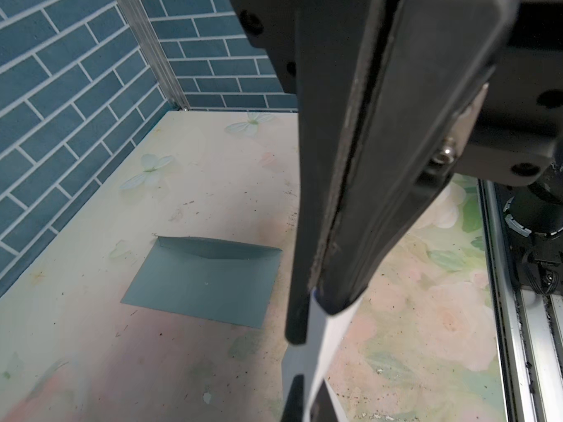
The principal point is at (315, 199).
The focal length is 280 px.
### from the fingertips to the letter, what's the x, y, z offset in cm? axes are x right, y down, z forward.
(0.6, -2.4, -2.5)

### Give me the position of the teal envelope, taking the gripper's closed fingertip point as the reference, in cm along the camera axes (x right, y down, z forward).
(-15.0, 2.5, 31.6)

